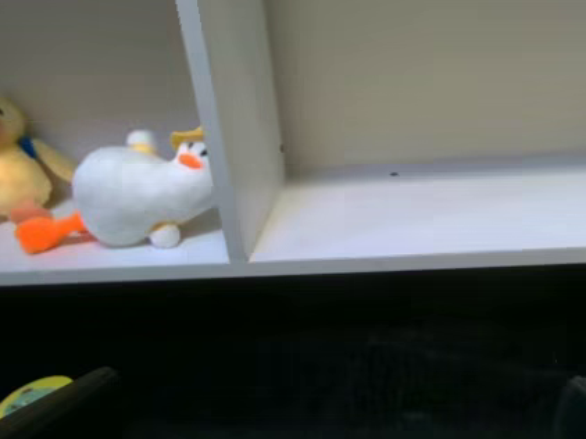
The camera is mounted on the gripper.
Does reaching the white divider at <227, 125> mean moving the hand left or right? left
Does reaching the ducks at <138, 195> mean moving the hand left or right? left
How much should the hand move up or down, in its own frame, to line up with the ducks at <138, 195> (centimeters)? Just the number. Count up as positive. -5.2
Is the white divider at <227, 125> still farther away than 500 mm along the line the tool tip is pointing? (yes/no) No
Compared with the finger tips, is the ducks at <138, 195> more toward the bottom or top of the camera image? Top
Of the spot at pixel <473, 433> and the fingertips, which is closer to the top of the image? The fingertips
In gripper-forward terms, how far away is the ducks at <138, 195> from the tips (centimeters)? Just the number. 22.7
